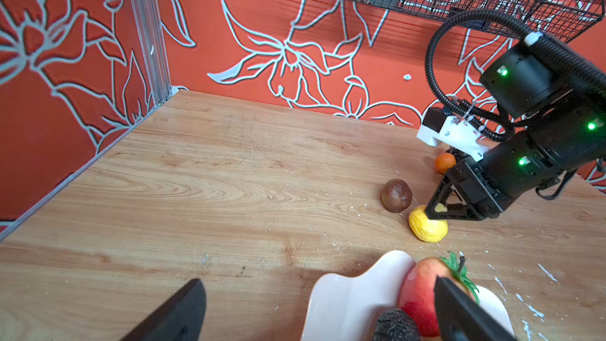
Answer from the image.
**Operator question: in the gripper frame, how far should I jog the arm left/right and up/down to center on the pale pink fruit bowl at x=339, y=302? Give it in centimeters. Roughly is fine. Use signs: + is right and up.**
(2, -14)

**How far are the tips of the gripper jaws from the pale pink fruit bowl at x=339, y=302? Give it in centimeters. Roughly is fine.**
16

